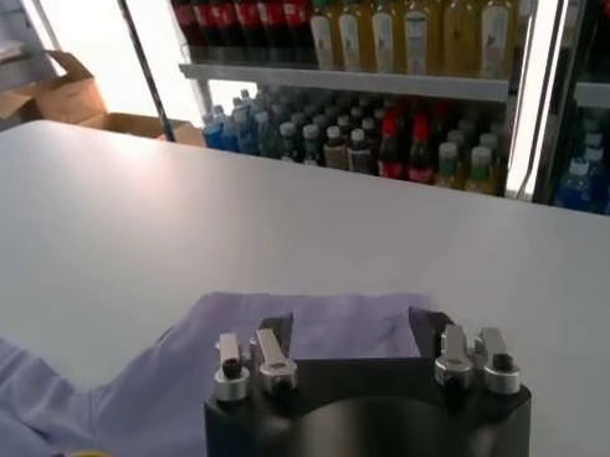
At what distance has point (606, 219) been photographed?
269mm

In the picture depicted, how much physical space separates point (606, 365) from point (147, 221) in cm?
34.8

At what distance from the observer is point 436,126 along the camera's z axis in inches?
35.24

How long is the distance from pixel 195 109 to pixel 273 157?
1.258 m

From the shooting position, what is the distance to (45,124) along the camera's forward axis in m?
0.654

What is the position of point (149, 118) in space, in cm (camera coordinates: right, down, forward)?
(-90.3, -64.4, 251.2)

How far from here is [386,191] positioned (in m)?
0.345

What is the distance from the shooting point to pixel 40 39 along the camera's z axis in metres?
2.722

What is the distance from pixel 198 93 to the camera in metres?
2.143

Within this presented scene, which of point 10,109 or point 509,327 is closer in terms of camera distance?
point 509,327

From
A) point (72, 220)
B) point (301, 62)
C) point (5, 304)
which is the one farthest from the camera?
point (301, 62)

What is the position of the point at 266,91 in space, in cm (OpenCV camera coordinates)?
(-11.1, -40.7, 124.3)

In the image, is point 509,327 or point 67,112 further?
point 67,112

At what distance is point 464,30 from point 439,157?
0.826ft

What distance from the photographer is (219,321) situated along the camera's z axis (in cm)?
25.9

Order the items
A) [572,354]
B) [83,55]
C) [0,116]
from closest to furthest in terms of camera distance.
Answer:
[572,354] → [0,116] → [83,55]

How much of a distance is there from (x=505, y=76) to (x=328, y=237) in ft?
1.943

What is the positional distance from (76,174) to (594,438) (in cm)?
51.6

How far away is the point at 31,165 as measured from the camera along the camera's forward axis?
52.5 centimetres

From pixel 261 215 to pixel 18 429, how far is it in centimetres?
20.3

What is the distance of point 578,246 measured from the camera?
253 millimetres

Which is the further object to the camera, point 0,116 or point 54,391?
point 0,116

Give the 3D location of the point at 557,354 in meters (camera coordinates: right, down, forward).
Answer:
(0.128, 0.064, 0.197)
